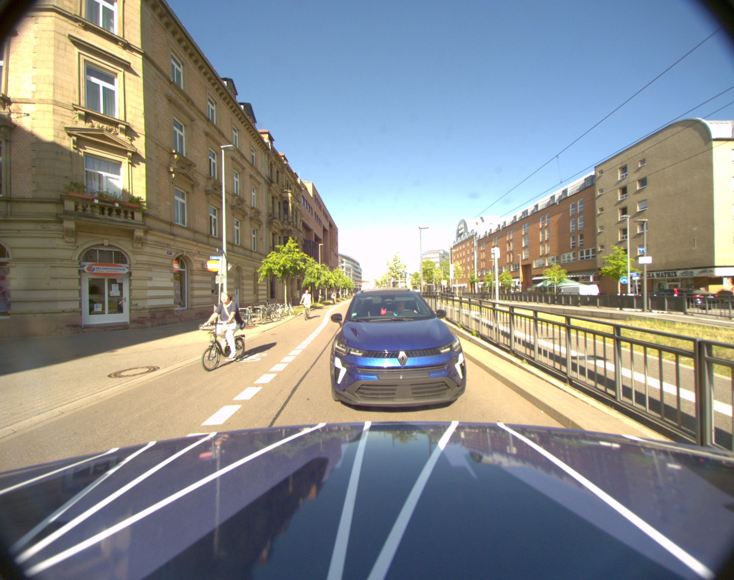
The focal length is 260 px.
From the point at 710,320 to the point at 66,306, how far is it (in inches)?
1012

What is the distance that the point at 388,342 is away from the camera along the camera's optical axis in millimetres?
3285

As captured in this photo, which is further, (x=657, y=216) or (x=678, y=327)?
(x=657, y=216)

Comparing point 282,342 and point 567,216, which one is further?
point 567,216

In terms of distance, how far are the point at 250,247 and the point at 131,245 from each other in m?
10.8

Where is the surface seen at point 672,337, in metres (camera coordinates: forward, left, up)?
(8.31, -9.79, -1.44)

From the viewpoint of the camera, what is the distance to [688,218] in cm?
2713

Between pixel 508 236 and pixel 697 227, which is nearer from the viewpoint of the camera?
pixel 697 227

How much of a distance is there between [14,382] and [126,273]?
732cm

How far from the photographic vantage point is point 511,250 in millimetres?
63220

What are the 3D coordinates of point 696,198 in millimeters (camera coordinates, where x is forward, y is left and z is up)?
(26406, -33627, 9637)

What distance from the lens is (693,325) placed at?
30.6 feet

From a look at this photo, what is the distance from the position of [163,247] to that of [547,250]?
58703 millimetres

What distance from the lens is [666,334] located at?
873cm

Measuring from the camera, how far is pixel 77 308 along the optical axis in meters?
10.4

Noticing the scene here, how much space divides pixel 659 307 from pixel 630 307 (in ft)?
4.40

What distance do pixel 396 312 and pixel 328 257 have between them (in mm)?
59803

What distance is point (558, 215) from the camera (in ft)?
153

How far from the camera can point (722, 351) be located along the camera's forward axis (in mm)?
6401

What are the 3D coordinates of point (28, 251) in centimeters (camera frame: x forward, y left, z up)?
(975, 1286, 157)

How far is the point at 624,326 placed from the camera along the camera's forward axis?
10.5 metres

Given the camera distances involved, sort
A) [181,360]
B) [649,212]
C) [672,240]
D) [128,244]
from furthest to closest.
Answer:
[649,212]
[672,240]
[128,244]
[181,360]

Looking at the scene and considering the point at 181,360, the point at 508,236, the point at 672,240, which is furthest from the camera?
the point at 508,236
